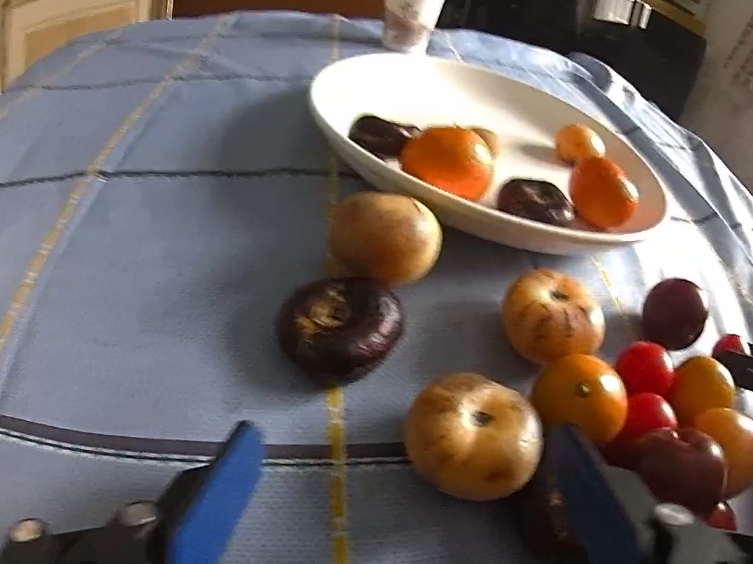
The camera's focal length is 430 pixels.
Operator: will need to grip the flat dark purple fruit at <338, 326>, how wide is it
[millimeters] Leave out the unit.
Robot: 47
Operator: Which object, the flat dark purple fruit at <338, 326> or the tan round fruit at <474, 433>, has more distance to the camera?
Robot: flat dark purple fruit
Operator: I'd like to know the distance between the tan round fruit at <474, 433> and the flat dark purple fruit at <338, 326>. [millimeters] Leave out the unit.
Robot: 61
